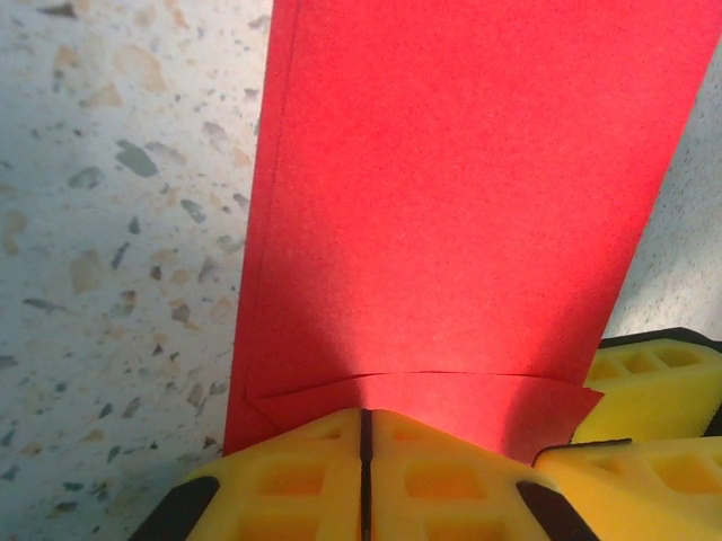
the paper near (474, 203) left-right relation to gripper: right
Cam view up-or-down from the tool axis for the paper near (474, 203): up
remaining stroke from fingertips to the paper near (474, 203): 0.019 meters
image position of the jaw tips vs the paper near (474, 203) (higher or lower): lower
